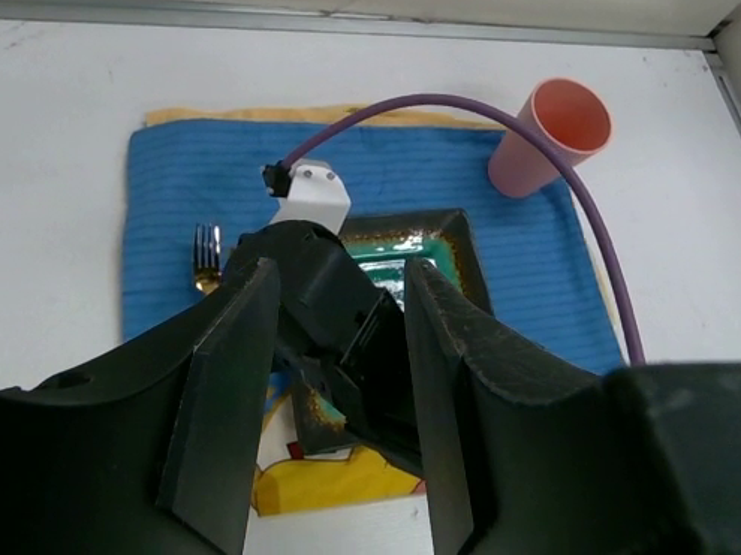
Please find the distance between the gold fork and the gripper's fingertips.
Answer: 41.4 centimeters
